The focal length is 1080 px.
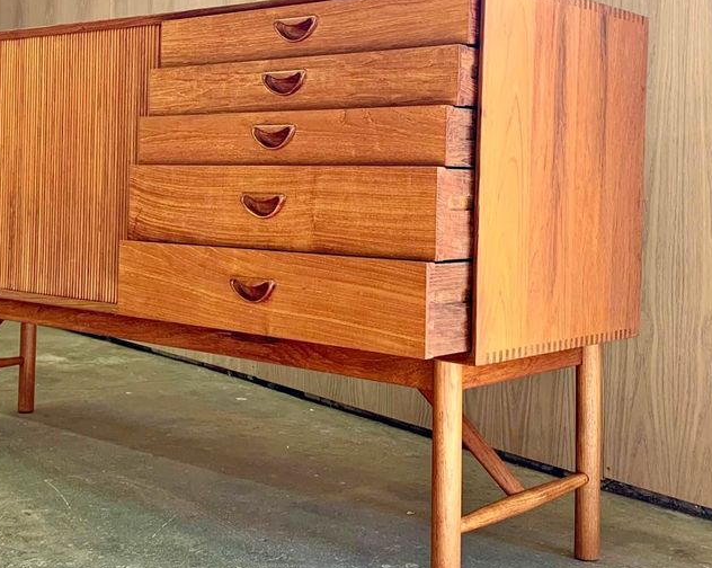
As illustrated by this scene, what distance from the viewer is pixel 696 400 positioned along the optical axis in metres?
2.03

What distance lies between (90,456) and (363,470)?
588 millimetres

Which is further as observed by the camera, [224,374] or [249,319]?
[224,374]

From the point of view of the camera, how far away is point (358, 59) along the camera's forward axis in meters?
1.50

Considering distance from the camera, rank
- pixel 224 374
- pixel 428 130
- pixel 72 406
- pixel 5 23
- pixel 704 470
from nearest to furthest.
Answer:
pixel 428 130 → pixel 704 470 → pixel 72 406 → pixel 224 374 → pixel 5 23

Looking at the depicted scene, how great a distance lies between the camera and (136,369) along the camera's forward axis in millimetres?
3437

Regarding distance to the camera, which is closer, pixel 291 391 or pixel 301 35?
pixel 301 35

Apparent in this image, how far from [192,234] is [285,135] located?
0.23m

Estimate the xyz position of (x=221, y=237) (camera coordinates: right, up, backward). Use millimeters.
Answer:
(-206, 72, -1639)

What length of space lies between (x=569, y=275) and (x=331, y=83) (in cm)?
46

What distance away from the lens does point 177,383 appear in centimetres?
320

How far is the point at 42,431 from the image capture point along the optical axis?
250cm

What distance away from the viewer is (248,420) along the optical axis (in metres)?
2.72

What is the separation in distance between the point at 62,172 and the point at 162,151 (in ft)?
1.03

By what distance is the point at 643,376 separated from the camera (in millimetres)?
2110

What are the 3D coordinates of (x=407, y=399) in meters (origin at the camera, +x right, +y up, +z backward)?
(0.13, -0.29, -2.67)

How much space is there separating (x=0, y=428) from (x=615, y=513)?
1.42m

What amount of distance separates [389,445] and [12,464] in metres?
0.85

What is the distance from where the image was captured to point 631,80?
1.75m

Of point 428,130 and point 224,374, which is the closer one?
point 428,130

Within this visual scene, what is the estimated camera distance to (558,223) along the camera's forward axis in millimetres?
1591

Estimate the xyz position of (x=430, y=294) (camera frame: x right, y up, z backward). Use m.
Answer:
(0.10, -0.01, -1.40)

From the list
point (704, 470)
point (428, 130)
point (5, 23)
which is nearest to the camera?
point (428, 130)
